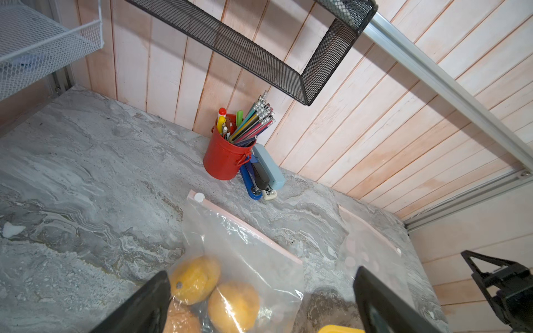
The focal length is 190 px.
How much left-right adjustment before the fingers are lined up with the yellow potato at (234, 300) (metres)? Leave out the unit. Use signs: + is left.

+0.037

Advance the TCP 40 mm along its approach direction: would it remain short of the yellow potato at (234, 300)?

yep

